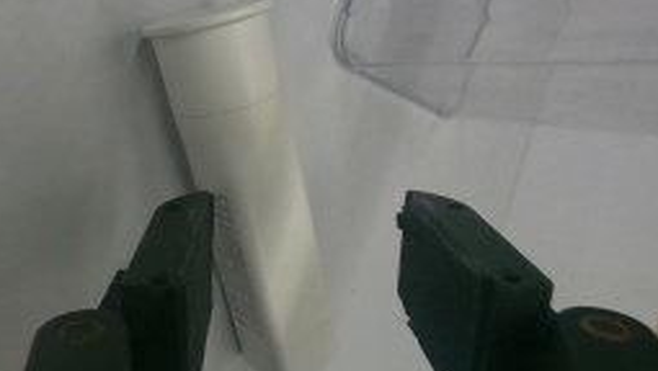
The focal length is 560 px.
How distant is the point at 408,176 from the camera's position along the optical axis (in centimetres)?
18.1

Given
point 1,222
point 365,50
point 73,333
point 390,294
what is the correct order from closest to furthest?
point 73,333, point 1,222, point 365,50, point 390,294

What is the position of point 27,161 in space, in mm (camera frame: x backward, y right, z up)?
(-106, -60, 5)

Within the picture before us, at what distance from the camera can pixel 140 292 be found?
0.221ft

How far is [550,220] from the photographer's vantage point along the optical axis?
9.54 inches

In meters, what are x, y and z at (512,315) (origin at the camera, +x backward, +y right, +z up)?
(-0.075, 0.023, -0.017)

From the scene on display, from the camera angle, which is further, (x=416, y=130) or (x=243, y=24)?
(x=416, y=130)

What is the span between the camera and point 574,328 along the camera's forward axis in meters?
0.07

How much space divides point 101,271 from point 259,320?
1.48 inches

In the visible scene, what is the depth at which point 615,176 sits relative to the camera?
27.4cm

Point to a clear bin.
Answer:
(548,14)

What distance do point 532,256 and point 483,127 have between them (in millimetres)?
67

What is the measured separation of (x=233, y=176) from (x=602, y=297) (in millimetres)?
234

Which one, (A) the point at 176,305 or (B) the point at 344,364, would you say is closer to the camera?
(A) the point at 176,305

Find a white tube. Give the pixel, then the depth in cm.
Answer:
[249,179], 11.5 cm

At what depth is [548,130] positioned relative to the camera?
0.755 ft

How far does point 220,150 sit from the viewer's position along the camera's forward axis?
11.2 cm

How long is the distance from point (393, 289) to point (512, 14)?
0.10 metres

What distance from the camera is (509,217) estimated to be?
0.729 ft
